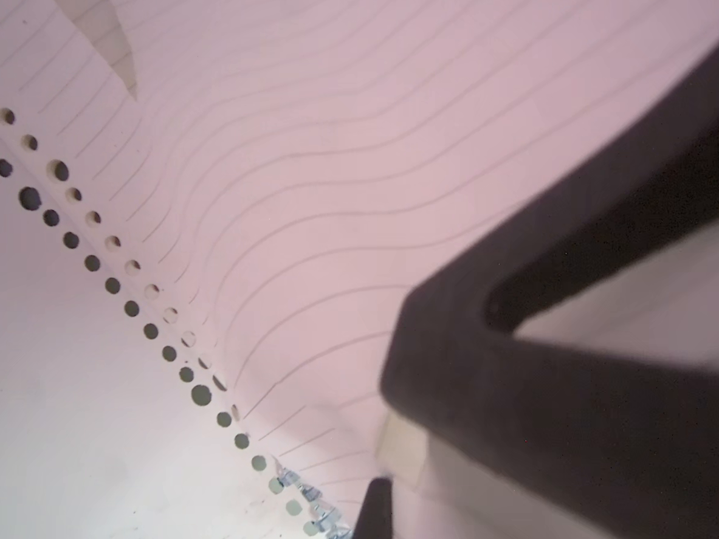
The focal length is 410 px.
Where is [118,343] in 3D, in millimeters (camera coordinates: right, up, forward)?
(-98, -28, 180)

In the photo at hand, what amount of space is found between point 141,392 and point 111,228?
0.07 metres

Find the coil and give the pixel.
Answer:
[316,505]

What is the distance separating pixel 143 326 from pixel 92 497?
8.2cm

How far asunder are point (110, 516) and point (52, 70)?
0.584 feet

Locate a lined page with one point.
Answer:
[338, 135]

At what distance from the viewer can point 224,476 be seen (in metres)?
0.20

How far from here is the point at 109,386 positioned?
18.5 cm

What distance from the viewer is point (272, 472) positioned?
20.4cm

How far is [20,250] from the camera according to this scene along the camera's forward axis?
0.17m

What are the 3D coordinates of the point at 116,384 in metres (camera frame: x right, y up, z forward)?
(-0.101, -0.045, 0.185)

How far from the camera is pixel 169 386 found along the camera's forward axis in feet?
0.61

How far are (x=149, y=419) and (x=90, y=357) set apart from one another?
0.04 m

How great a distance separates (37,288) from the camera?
170mm

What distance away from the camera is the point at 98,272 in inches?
6.72

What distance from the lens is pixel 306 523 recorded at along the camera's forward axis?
214mm

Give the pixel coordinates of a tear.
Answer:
(104, 34)
